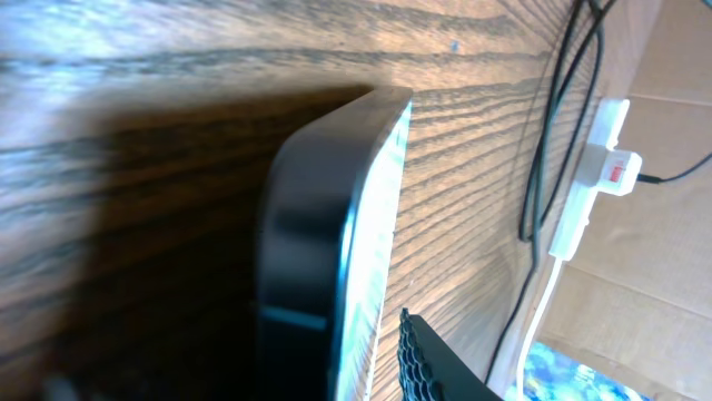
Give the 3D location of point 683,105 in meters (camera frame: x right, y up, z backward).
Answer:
(0.610, 0.179, -0.668)

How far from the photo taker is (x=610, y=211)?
0.741 metres

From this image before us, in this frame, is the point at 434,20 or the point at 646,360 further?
the point at 646,360

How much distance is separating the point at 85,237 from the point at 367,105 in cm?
5.4

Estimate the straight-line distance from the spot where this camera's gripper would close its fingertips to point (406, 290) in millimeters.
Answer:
54

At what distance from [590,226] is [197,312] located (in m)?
0.872

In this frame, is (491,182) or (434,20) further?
(491,182)

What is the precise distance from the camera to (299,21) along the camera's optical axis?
0.067 m

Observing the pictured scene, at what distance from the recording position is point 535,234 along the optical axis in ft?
1.040

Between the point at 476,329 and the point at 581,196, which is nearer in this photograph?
the point at 476,329

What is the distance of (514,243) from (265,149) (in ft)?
0.858

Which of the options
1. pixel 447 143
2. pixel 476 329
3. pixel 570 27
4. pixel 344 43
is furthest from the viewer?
pixel 476 329

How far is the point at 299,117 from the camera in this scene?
74 mm

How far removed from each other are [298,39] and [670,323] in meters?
0.947

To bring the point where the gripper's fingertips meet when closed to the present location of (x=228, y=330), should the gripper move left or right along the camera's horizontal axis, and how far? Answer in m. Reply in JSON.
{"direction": "left", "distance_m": 0.026}

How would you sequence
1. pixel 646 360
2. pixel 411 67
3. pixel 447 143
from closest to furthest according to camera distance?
pixel 411 67
pixel 447 143
pixel 646 360

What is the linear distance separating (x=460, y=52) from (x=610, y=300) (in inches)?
33.78

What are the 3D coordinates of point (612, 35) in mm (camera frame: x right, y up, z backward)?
(250, 162, -349)

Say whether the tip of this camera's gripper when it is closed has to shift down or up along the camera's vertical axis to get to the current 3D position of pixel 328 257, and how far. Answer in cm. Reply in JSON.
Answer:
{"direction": "up", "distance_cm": 2.6}

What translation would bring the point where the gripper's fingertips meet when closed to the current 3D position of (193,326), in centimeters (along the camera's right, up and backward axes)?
(-3.1, 0.9, 2.6)

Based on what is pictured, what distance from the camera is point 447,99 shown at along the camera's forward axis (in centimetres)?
12.3

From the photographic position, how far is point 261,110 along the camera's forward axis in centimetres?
6.7

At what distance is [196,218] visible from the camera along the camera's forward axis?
2.48 inches

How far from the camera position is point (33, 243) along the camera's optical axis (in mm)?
46

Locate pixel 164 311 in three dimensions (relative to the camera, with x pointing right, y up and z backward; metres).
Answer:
(-0.034, -0.019, -0.064)

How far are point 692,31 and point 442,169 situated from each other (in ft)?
2.699

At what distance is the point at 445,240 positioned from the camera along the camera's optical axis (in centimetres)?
16.2
